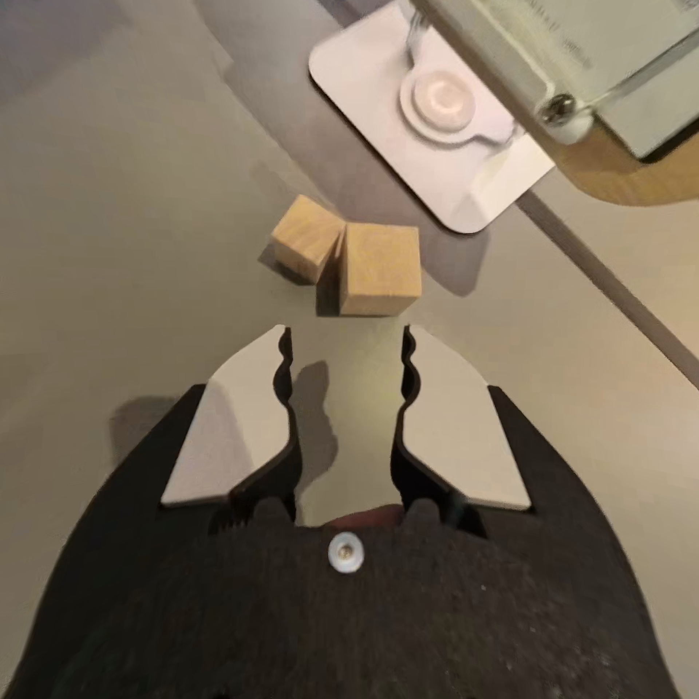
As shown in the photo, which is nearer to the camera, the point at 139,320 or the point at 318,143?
the point at 139,320

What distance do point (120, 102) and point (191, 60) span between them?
7.1 centimetres

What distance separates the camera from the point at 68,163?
224 mm

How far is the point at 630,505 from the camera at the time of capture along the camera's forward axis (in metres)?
0.250

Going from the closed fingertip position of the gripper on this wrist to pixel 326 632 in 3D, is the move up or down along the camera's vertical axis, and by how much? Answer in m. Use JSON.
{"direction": "down", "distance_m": 0.049}

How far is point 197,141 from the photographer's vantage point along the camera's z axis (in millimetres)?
243

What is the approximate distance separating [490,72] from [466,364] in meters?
0.155

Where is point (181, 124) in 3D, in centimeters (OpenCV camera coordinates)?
(-14.0, -18.6, 24.3)

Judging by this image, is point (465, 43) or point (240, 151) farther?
point (240, 151)

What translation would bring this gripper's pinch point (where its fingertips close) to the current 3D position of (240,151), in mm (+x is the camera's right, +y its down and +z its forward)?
(-92, -157, 104)

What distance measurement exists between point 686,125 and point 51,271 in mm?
372

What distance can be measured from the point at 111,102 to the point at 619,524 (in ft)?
1.784

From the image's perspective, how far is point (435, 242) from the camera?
263 mm

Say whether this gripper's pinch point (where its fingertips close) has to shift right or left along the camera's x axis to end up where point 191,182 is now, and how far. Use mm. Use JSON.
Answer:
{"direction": "left", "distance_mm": 127}

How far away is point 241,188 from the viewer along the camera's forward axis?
0.243 m

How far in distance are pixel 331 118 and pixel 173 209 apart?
0.161m

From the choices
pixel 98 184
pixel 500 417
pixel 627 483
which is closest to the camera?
pixel 500 417

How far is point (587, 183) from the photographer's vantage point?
154 mm

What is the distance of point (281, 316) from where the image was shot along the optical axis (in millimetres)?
232

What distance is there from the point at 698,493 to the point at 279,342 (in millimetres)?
392

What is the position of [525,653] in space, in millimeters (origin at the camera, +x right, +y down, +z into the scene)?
(24, 41, 39)

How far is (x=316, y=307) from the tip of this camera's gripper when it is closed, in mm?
100

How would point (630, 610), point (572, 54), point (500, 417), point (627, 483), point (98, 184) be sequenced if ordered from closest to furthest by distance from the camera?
point (630, 610), point (500, 417), point (572, 54), point (98, 184), point (627, 483)

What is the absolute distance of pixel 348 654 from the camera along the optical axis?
39 millimetres

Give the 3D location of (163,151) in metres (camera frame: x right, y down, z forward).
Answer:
(-0.151, -0.160, 0.237)

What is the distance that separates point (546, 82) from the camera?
129 millimetres

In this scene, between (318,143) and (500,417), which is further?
(318,143)
